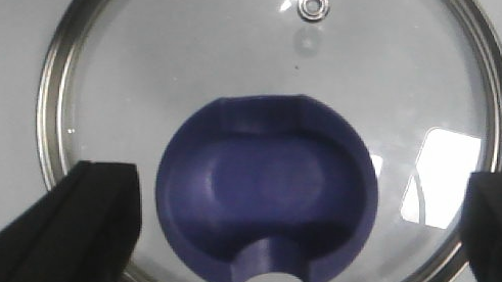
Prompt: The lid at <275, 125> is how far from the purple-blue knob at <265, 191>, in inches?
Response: 0.8 inches or so.

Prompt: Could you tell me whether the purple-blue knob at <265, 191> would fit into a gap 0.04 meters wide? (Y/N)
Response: N

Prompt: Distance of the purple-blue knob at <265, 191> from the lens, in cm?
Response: Depth: 14.6 centimeters.

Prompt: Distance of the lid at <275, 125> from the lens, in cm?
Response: Looks like 14.0 centimeters.

